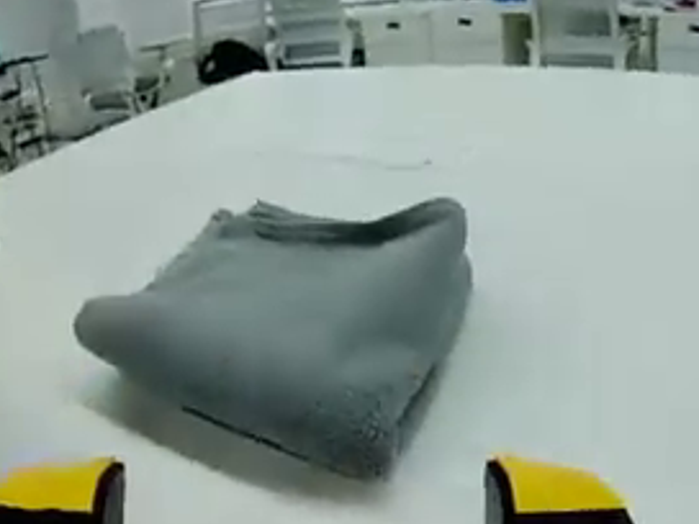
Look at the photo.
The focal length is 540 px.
Estimate how far pixel (481, 245) lies from pixel (404, 458) in the physical scene. Round it.
Answer:
8 inches.
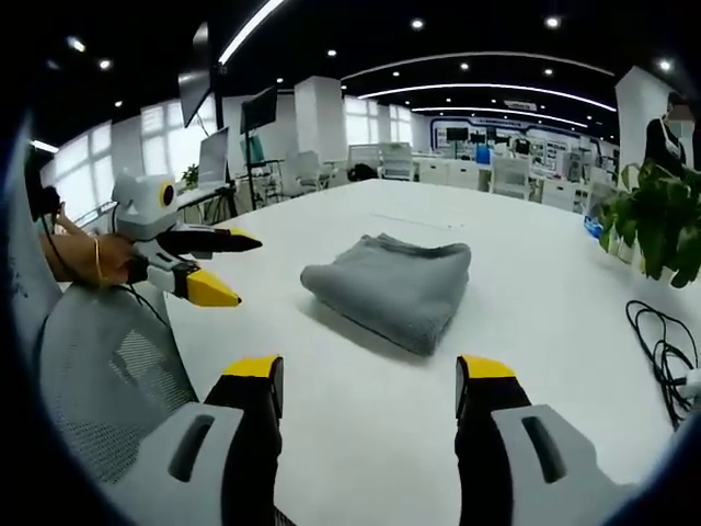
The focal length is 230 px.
Estimate how far pixel (408, 366) lies from pixel (366, 89) in the physical scene. Round it.
Answer:
255 inches.
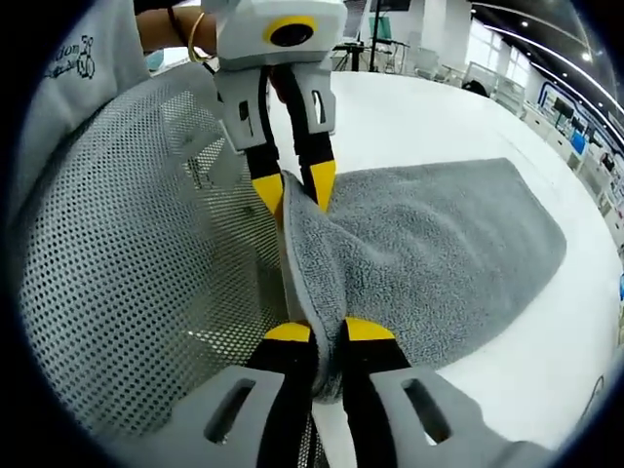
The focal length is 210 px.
Estimate how far pixel (370, 175) lies from pixel (304, 64) in the physical scene. Round it.
Answer:
5 inches.
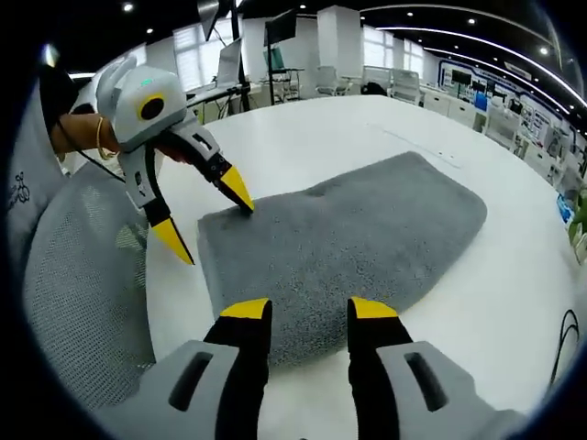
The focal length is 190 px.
Estimate how far pixel (285, 225) lies from pixel (407, 76) in the physical scene. Round it.
Answer:
120 inches.
